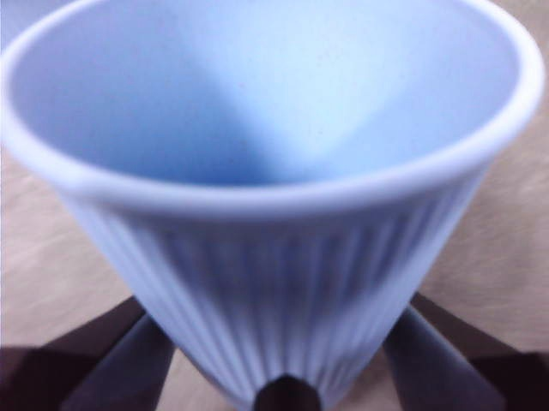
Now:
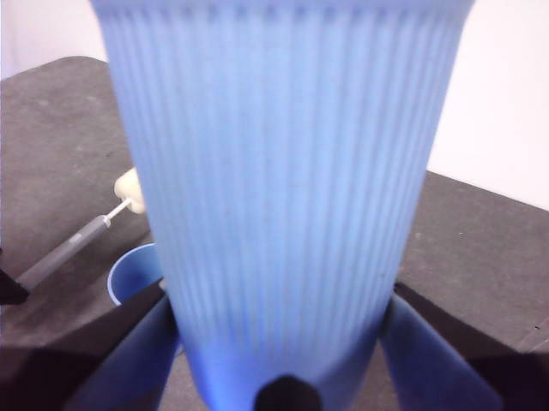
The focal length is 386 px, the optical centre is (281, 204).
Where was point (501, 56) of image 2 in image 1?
out of view
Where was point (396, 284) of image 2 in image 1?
on the gripper
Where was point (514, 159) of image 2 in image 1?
out of view
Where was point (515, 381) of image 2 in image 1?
on the gripper
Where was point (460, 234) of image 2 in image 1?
out of view
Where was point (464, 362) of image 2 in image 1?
on the gripper
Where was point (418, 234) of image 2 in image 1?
out of view
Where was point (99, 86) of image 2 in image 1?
out of view
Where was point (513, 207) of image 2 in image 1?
out of view
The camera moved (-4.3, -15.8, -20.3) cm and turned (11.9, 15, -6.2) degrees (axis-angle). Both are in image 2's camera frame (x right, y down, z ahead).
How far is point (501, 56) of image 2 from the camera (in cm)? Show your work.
Match in image 1: out of view, so can't triangulate
Depth ≈ 59.3 cm
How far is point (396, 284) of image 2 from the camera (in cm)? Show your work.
Match in image 1: it moves with the camera, so can't triangulate
Depth ≈ 10.4 cm
